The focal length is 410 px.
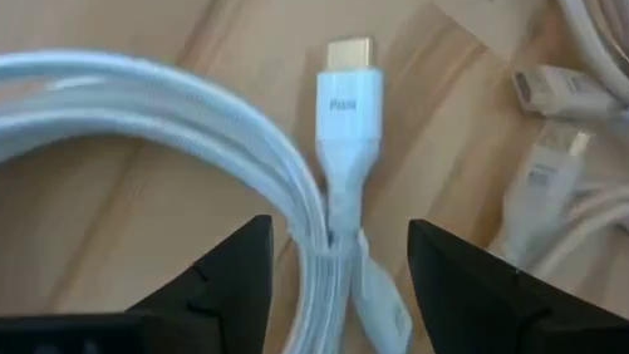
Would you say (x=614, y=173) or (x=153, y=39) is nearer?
(x=153, y=39)

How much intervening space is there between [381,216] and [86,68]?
104 millimetres

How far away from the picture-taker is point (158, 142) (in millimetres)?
123

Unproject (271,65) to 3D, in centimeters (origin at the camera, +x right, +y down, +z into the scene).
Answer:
(-1.4, -3.6, 12.9)

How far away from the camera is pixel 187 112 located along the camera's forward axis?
4.42 inches

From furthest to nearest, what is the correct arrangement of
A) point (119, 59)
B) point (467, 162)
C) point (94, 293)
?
point (467, 162), point (94, 293), point (119, 59)

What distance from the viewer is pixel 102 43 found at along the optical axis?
0.114 m

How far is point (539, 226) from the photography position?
0.157 m

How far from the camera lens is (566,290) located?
180mm

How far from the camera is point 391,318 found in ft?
0.441

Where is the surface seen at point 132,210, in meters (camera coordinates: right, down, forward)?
(-0.056, 0.010, 0.123)

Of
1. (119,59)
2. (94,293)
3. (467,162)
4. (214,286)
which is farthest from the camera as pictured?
(467,162)

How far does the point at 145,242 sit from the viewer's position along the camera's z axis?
0.126 metres

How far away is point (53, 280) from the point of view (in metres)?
0.120

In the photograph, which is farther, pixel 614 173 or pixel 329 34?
pixel 614 173

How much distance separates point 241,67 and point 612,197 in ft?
0.511

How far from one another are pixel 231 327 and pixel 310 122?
8.6 cm

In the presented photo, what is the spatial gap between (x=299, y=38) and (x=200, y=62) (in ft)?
0.107

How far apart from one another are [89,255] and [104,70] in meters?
0.056

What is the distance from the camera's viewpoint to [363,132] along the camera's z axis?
117 millimetres

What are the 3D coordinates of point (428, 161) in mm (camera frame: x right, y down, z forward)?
(43, -6, 152)

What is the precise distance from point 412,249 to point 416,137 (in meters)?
0.059

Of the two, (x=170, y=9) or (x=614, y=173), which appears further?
(x=614, y=173)
